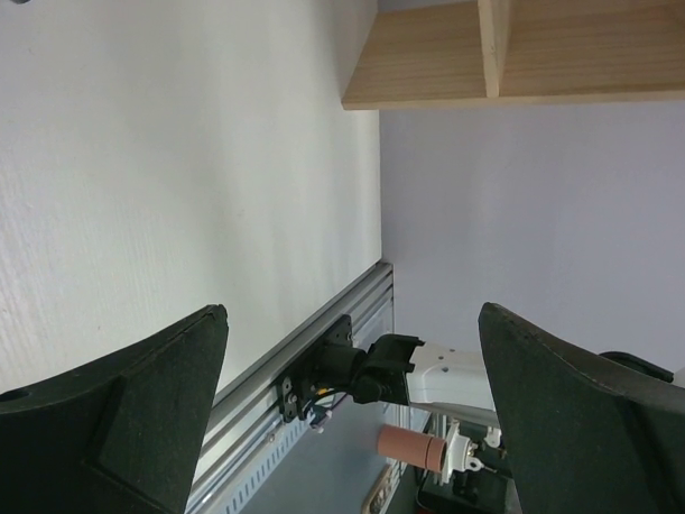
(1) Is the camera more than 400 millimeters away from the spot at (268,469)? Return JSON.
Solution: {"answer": true}
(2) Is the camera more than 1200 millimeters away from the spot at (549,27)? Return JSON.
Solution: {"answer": false}
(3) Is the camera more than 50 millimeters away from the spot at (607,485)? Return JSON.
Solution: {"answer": true}
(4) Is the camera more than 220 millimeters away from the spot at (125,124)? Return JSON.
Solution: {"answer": true}
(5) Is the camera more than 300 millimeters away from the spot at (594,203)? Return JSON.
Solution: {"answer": true}
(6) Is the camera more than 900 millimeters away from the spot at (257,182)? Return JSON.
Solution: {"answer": false}
